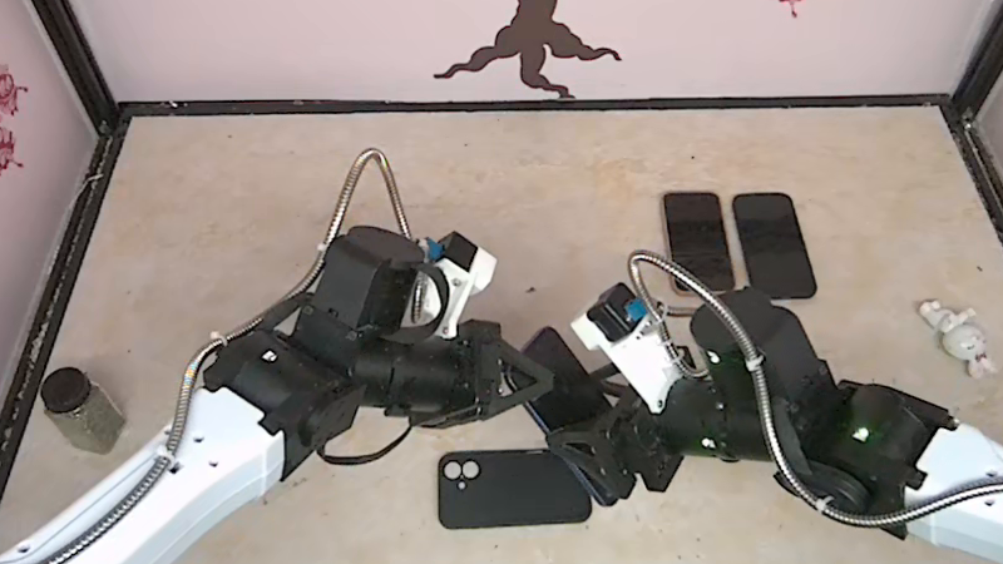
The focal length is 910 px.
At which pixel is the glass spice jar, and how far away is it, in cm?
(78, 406), 86.3 cm
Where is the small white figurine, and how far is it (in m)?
(963, 339), 0.979 m
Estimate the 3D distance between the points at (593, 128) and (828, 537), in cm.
58.1
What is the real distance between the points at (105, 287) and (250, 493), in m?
0.614
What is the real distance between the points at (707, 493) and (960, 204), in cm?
52.0
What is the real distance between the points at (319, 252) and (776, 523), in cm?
57.6
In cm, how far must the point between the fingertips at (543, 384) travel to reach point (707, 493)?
26.7
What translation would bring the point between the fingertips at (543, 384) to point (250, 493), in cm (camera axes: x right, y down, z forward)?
-18.2, 1.6, -22.2
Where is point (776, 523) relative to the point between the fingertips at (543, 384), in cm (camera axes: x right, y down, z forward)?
23.2, 16.2, 12.8
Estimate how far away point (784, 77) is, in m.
1.238
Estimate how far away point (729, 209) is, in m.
1.118
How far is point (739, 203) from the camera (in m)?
1.128
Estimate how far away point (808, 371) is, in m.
0.598
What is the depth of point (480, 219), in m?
1.117
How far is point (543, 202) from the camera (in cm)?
113.9
